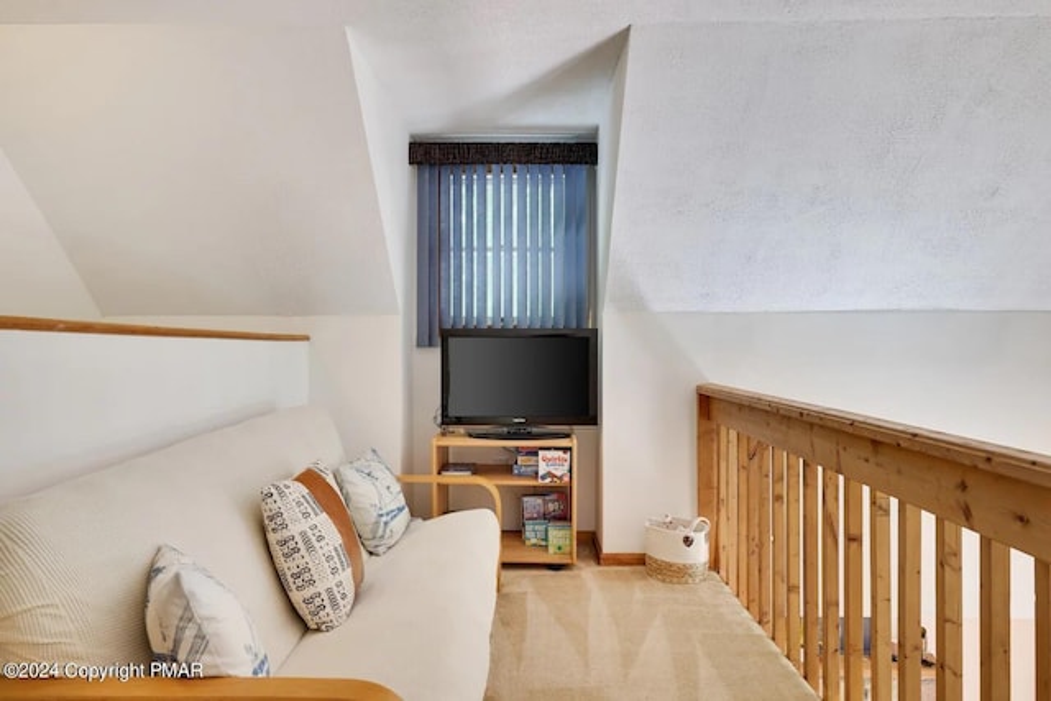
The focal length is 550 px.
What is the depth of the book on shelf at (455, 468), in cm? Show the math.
Edge pixels: (440, 468), (475, 469)
Actual span ~ 18.4 cm
Span in pixels = sqrt((475 - 440)**2 + (469 - 468)**2) = 35 px
Distance from the camera = focal length * actual span / span in pixels = 550 * 18.4 / 35 = 289.1 cm
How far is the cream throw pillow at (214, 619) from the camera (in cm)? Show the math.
Edge pixels: (179, 549), (179, 675)
Actual span ~ 22.8 cm
Span in pixels = 675 - 549 = 126 px
Distance from the camera = focal length * actual span / span in pixels = 550 * 22.8 / 126 = 99.5 cm
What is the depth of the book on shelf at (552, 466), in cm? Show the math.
Edge pixels: (554, 449), (554, 483)
Actual span ~ 17.1 cm
Span in pixels = 483 - 449 = 34 px
Distance from the camera = focal length * actual span / span in pixels = 550 * 17.1 / 34 = 276.6 cm
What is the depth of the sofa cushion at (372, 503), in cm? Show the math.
Edge pixels: (357, 458), (393, 547)
Actual span ~ 34.5 cm
Span in pixels = sqrt((393 - 357)**2 + (547 - 458)**2) = 96 px
Distance from the camera = focal length * actual span / span in pixels = 550 * 34.5 / 96 = 197.7 cm
